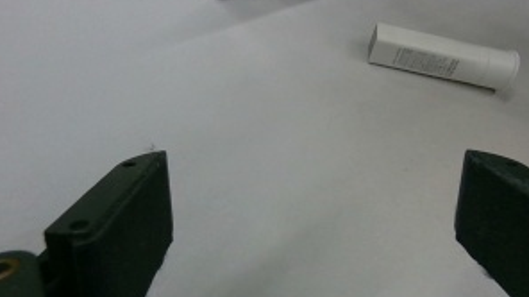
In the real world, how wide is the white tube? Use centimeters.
2.5 cm
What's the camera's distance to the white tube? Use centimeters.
23.7 cm
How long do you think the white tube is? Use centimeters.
9.2 cm
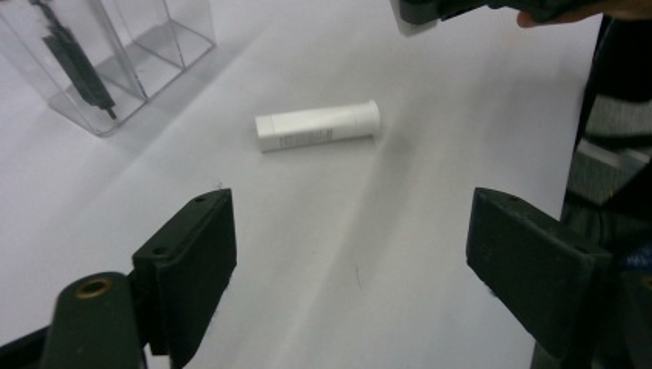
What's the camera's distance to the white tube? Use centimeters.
23.7 cm
